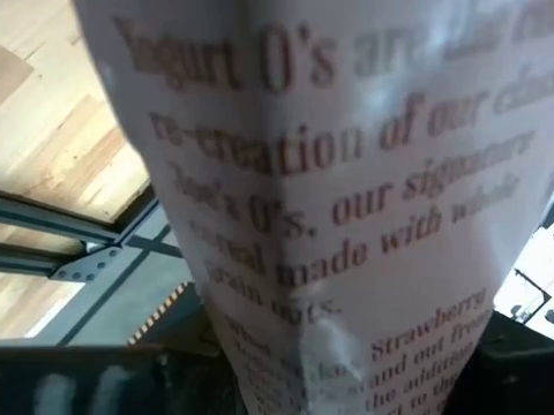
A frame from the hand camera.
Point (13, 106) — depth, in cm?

approx. 29.8 cm

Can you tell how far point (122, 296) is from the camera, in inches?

approx. 86.4 in

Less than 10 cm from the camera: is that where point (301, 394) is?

yep

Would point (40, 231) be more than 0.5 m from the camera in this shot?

nope

